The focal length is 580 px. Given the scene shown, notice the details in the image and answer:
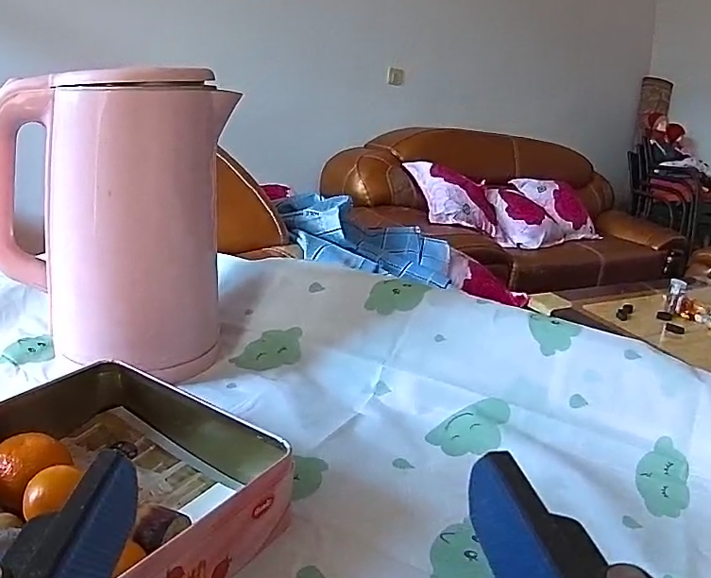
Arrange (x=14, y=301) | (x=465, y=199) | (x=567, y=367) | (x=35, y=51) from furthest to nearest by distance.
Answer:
(x=465, y=199) → (x=35, y=51) → (x=14, y=301) → (x=567, y=367)

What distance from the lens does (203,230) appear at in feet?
1.34

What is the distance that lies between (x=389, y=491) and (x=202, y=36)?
2.45 m

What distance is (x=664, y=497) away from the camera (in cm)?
32.9

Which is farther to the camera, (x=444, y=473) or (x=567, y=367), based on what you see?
(x=567, y=367)

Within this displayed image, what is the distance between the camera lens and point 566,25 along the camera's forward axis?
11.269 ft

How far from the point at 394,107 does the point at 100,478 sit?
9.951 feet

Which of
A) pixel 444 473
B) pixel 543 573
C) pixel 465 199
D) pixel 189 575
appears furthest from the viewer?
pixel 465 199

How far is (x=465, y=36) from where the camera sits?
3.05 metres

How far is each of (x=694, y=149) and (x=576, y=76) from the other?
1161 millimetres

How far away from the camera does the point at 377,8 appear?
272.5 cm

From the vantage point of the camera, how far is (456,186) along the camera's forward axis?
2.53 meters

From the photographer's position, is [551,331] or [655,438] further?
[551,331]

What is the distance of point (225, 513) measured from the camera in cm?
23.0

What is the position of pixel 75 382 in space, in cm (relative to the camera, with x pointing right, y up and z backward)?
(-16.8, -5.6, -31.7)

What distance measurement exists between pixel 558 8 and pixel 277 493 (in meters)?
3.92

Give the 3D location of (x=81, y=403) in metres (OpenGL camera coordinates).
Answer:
(-0.169, -0.071, -0.326)

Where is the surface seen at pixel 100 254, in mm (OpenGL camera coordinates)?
(-175, 25, -372)

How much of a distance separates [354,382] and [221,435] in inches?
5.86

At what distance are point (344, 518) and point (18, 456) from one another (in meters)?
0.17

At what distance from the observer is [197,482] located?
0.999 ft

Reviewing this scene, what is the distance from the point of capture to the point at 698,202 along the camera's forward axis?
11.167ft

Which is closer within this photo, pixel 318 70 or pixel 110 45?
pixel 110 45
